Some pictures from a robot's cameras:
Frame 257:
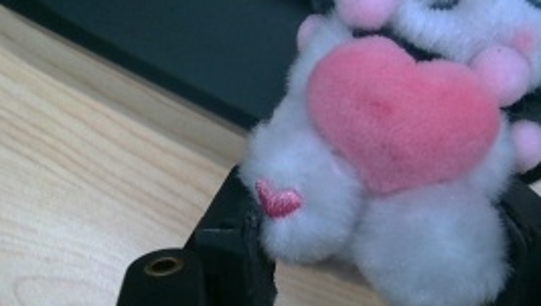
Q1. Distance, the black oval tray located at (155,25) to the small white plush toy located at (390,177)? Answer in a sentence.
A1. The vector from the black oval tray located at (155,25) to the small white plush toy located at (390,177) has a length of 165 millimeters.

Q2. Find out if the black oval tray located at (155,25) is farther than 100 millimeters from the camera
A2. Yep.

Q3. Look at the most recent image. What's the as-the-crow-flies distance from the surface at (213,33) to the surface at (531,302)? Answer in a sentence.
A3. The surface at (213,33) and the surface at (531,302) sit about 162 millimeters from each other.

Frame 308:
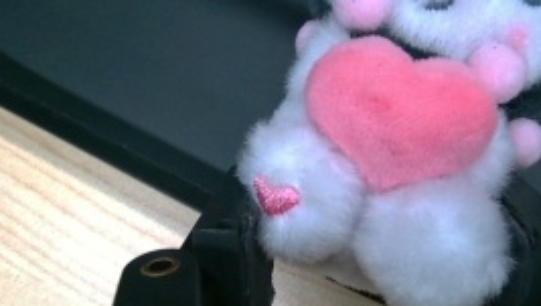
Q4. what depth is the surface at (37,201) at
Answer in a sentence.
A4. The distance between the lens and the surface at (37,201) is 155 millimeters.

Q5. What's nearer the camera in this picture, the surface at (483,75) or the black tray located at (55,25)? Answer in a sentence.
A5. In the depth comparison of the surface at (483,75) and the black tray located at (55,25), the closer one is the surface at (483,75).

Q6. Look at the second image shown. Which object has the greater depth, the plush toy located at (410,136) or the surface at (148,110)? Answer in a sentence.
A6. Comparing how far the plush toy located at (410,136) and the surface at (148,110) are from the camera, the farther is the surface at (148,110).

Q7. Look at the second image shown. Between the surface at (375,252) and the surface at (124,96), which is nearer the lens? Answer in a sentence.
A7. Out of the surface at (124,96) and the surface at (375,252), closest to the camera is the surface at (375,252).

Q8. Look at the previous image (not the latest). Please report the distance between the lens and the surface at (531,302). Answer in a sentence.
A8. The surface at (531,302) has a depth from the camera of 66 millimeters.

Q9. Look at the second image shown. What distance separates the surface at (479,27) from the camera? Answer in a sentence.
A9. The z-distance from the camera to the surface at (479,27) is 62 millimeters.

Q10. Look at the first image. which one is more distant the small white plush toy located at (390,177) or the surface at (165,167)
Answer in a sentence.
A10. Of the pair the small white plush toy located at (390,177) and the surface at (165,167), the one farther out is the surface at (165,167).

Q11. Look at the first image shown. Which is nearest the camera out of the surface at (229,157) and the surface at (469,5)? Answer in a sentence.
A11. Between the surface at (469,5) and the surface at (229,157), the nearer to the camera turns out to be the surface at (469,5).

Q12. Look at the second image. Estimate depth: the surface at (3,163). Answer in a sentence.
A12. The surface at (3,163) has a depth from the camera of 159 millimeters.

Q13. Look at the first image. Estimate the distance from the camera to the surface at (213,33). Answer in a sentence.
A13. Seen from the camera, the surface at (213,33) lies at a depth of 193 millimeters.

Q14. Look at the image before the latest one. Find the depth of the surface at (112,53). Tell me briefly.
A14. The depth at the surface at (112,53) is 198 millimeters.

